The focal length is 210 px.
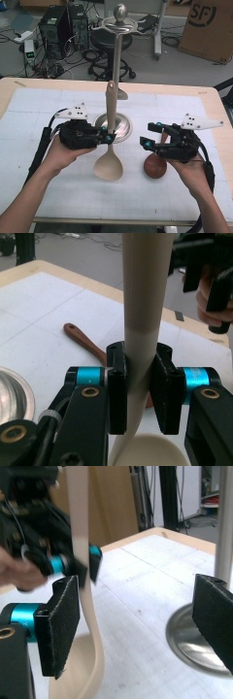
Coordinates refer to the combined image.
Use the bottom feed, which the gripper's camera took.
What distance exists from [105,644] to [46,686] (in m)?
0.10

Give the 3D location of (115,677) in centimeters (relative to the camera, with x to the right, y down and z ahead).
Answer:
(-0.1, 12.6, 28.1)

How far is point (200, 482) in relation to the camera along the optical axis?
2.47 metres

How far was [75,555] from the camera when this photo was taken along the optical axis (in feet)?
0.58

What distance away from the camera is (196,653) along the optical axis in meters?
0.28

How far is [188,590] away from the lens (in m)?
0.41

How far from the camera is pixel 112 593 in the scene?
1.484ft

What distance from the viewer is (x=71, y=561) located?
0.573ft

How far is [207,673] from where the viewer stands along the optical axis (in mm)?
260

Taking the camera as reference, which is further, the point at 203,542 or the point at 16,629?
the point at 203,542

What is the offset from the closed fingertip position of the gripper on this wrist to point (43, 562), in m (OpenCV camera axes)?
(-0.070, -0.023, 0.064)

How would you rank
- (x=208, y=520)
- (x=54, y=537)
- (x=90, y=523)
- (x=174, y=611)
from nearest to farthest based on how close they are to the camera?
(x=54, y=537)
(x=174, y=611)
(x=90, y=523)
(x=208, y=520)

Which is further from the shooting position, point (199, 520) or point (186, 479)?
point (199, 520)

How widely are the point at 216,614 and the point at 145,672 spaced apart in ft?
0.73

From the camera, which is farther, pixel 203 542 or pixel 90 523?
pixel 90 523

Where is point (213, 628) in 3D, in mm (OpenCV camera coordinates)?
(40, 19, 86)

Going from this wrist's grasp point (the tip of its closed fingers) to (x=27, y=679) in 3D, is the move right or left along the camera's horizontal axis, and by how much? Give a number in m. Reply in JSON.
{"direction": "left", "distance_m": 0.028}

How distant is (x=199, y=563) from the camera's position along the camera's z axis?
1.593 feet

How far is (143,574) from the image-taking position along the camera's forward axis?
49.4cm

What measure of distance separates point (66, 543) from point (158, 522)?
6.668ft

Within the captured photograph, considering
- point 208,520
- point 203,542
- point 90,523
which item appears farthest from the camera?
point 208,520

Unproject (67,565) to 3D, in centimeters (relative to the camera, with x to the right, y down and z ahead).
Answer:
(-4.1, -1.4, 17.6)

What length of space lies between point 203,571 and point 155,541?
22.9cm

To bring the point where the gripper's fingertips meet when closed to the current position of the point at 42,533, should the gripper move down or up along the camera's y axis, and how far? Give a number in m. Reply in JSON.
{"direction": "up", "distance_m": 0.059}

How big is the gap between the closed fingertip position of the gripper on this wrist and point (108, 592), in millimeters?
347

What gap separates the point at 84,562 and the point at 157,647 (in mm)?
192

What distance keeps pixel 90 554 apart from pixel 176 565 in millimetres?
355
